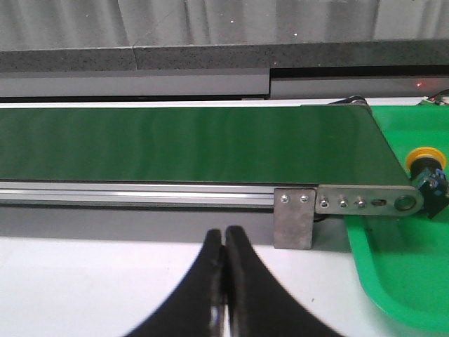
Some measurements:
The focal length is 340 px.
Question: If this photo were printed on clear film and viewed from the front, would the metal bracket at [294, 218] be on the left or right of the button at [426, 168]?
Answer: left

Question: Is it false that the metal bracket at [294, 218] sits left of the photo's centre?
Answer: yes

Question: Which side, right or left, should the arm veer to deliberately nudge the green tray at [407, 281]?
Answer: right

